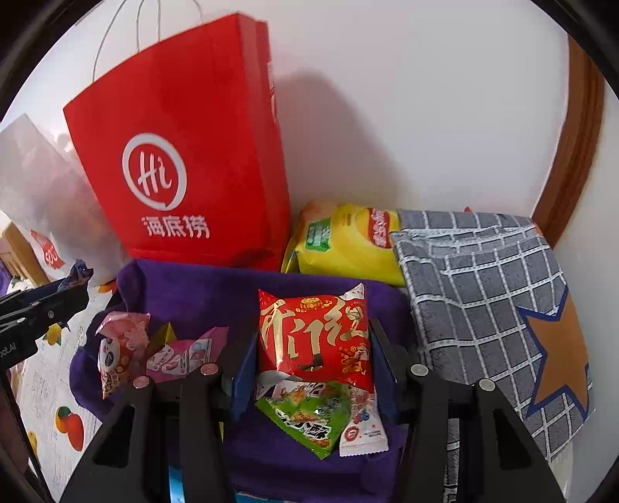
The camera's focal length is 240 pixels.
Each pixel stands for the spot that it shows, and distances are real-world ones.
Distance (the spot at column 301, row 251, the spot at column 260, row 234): 54 mm.
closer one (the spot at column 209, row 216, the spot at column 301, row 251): The spot at column 209, row 216.
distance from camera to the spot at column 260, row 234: 220 mm.
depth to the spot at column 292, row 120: 253 mm.
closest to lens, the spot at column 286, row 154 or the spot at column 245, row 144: The spot at column 245, row 144.
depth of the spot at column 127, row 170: 169 mm.
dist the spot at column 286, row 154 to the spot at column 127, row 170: 196 mm.
